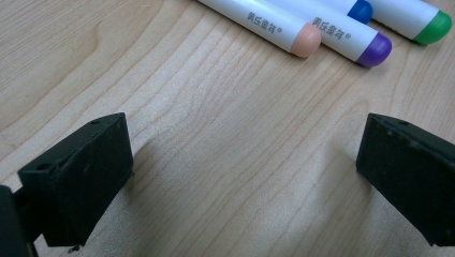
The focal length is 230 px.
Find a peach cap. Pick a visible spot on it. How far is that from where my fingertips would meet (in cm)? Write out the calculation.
Where the fingertips would meet: pixel (248, 133), depth ≈ 11.2 cm
Peach cap: pixel (305, 42), depth ≈ 10.5 cm
Ahead = object depth - fingertip depth = 10.5 - 11.2 = -0.7 cm
Right of the fingertips ≈ 2.5 cm
Down from the fingertips ≈ -4.1 cm
Distance = sqrt(ahead^2 + right^2 + down^2) = sqrt((-0.7)^2 + 2.5^2 + (-4.1)^2) = 4.9 cm
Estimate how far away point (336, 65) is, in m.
0.114
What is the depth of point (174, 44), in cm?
11.8
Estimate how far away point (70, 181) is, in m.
0.055
